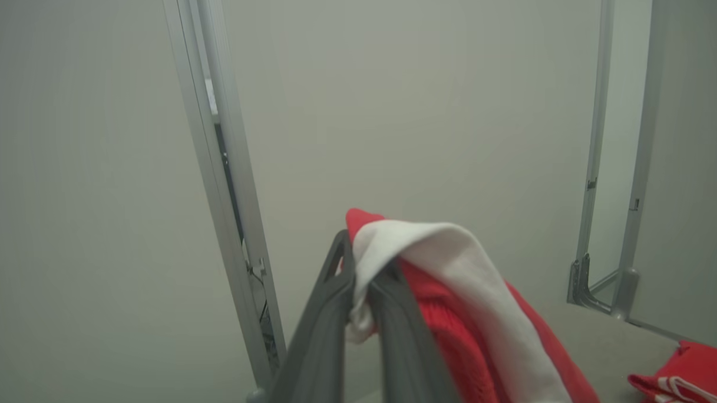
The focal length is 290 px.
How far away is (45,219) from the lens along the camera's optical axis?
369mm

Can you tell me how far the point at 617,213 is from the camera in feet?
3.000

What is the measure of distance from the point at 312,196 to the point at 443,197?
1.031 feet

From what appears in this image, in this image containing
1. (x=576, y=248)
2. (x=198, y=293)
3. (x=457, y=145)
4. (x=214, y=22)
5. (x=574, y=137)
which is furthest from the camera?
(x=576, y=248)

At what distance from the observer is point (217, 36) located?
1.404ft

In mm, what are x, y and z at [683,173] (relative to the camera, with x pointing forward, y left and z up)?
(701, -834, 72)

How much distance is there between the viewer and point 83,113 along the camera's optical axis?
1.213ft

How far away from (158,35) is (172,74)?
5.3 centimetres

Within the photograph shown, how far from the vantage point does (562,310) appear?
1.776ft

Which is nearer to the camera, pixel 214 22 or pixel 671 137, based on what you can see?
pixel 214 22

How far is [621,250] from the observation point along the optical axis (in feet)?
3.079

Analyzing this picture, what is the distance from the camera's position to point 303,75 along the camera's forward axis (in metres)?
0.498

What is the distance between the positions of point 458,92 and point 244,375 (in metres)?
0.717

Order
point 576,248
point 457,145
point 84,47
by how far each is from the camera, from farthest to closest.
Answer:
1. point 576,248
2. point 457,145
3. point 84,47

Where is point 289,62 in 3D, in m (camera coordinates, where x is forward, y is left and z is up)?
(0.485, 0.115, 0.231)

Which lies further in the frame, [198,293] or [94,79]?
[198,293]

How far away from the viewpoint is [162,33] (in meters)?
0.397

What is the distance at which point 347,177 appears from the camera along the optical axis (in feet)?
1.864

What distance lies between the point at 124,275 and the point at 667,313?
133.4 centimetres

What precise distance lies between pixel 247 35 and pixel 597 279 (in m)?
1.311

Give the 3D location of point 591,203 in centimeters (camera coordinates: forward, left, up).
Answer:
(95.1, -77.6, -0.6)

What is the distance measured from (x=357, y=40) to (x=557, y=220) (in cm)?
81.4

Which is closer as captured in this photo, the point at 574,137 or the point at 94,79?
the point at 94,79
